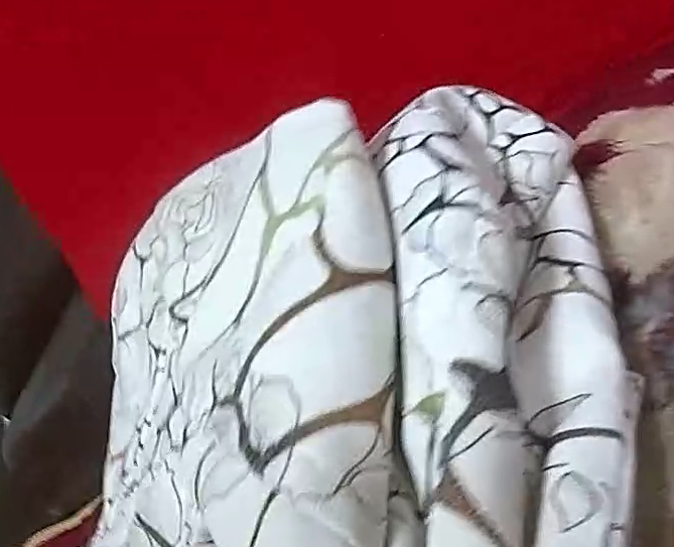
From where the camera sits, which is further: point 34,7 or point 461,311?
point 34,7

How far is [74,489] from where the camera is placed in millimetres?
687

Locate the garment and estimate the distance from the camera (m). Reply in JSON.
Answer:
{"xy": [365, 414], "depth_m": 0.106}

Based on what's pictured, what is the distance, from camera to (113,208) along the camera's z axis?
464 mm

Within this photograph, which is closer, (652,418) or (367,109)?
(652,418)

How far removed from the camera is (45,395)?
2.066 feet

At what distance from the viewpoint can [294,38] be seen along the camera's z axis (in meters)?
0.37

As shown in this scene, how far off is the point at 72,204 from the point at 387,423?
0.45 m

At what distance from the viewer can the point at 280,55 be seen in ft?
1.23

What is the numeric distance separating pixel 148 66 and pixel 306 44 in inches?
4.97

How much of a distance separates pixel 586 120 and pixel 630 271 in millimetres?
100

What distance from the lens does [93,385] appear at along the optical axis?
56.3 cm

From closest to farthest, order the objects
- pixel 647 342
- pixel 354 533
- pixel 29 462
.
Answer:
1. pixel 354 533
2. pixel 647 342
3. pixel 29 462

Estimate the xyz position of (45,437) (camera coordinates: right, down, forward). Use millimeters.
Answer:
(-349, 178, 665)

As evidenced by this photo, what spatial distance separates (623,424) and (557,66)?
24.4cm

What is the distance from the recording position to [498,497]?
91mm

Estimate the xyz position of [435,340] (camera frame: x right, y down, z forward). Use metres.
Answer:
(0.018, 0.012, 0.110)

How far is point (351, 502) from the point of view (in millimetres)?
96
